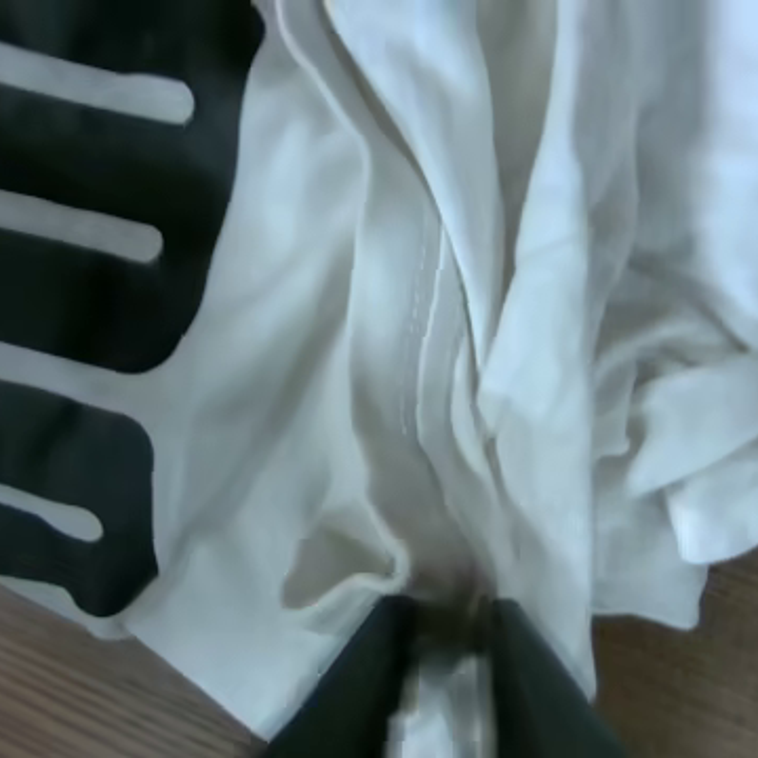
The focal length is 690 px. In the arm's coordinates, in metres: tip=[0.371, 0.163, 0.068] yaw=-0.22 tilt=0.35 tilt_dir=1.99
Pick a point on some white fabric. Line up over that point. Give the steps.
White fabric: at (479, 401)
Where the gripper would land: (484, 538)
Error right in the image ~ -0.003 m
Error up in the image ~ 0.025 m
Image right, in the arm's axes = (cos(yaw), sin(yaw)) = (cos(-0.22), sin(-0.22)) = (0.976, -0.218)
Image up, in the arm's axes = (-sin(yaw), cos(yaw)) = (0.218, 0.976)
Move = error right * image right + error up * image up = -0.003 * (0.976, -0.218) + 0.025 * (0.218, 0.976) = (0.003, 0.025) m
New position = tip + move = (0.371, 0.163) + (0.003, 0.025) = (0.374, 0.188) m
Distance to move = sqrt(0.003**2 + 0.025**2) = 0.025 m
Lined up already (within 0.02 m)? 0.025 >= 0.02, so no
